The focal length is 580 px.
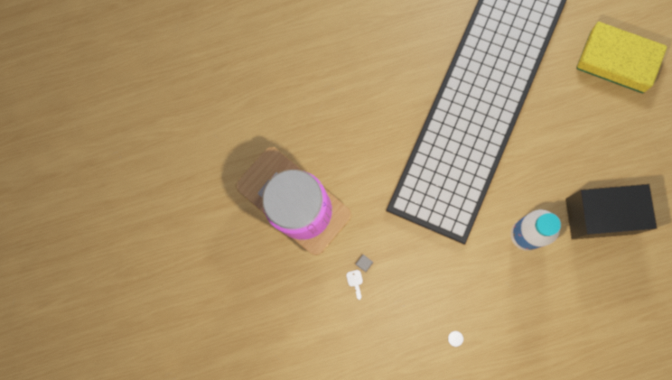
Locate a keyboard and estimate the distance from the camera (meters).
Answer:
(477, 108), 0.891 meters

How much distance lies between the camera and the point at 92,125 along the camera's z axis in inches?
37.74

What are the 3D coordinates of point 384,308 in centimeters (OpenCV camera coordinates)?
(7.3, 17.8, 86.2)

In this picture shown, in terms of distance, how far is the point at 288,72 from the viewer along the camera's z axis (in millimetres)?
947

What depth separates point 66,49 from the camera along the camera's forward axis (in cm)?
98.9

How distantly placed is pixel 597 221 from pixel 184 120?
647 millimetres

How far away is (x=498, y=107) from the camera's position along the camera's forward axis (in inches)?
35.08

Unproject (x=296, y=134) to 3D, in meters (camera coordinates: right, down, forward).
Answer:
(-0.062, -0.090, 0.926)

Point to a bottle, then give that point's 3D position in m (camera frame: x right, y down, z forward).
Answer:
[536, 230], at (0.268, 0.054, 0.764)

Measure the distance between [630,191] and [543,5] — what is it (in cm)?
32.8

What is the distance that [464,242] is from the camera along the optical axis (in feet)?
2.810

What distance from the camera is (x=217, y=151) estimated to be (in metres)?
0.932

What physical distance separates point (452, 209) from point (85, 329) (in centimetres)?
59.2

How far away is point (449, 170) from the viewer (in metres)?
0.879

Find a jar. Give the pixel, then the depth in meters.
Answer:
[297, 204], 0.721 meters

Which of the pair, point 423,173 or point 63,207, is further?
point 63,207

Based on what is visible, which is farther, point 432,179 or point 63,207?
point 63,207

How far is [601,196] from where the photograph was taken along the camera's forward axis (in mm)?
795

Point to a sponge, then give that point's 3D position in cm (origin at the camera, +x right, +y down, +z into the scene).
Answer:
(621, 58), at (43.5, -20.1, 87.1)

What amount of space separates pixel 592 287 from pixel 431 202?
0.268 meters
